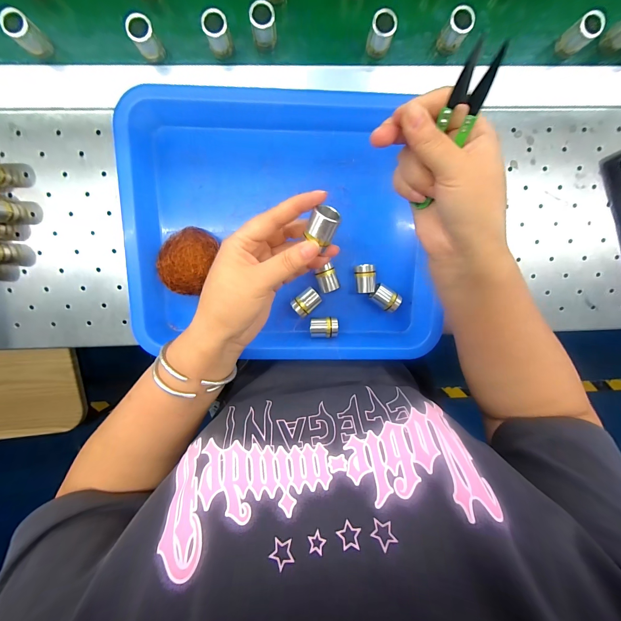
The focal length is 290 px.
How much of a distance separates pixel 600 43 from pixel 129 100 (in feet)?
1.568

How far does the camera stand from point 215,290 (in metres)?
0.208

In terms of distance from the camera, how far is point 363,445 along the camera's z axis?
217 mm

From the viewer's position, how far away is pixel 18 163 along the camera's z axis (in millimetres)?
294

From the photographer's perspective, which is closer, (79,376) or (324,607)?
(324,607)

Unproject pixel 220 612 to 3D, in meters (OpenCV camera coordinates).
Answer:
(-0.046, 0.153, 0.147)

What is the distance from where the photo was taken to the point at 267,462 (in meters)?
0.209

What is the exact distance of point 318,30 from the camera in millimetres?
299

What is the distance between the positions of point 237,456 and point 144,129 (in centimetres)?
30.3

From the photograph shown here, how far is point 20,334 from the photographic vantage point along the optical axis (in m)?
0.320

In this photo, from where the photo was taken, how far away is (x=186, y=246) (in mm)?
283

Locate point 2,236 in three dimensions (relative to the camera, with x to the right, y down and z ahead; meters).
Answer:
(-0.317, -0.076, 0.293)

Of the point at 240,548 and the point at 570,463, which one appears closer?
the point at 240,548

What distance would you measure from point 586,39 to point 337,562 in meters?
0.496

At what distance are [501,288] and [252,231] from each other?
0.192 m

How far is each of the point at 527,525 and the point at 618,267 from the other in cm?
33.9

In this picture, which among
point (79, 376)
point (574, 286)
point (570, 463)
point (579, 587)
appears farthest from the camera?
point (79, 376)

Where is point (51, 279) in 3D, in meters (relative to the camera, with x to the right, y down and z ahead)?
(-0.283, -0.034, 0.312)

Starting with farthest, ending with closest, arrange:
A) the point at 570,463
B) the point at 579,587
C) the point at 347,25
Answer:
the point at 347,25
the point at 570,463
the point at 579,587

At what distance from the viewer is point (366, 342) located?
32.4 cm

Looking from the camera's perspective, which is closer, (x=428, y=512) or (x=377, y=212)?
(x=428, y=512)

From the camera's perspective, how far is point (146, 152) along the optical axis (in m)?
0.277

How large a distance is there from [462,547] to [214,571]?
0.138 metres
